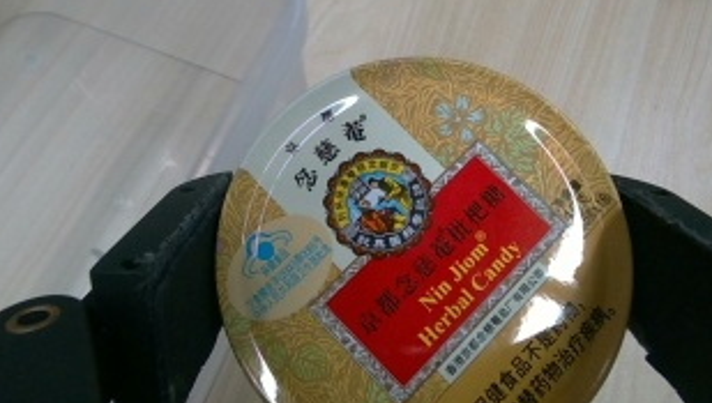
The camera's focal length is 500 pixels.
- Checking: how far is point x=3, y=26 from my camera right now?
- 24.9 centimetres.
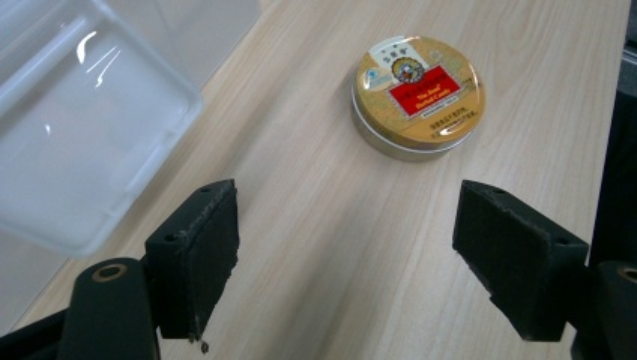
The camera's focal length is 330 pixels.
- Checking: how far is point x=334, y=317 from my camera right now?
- 15.1 centimetres.
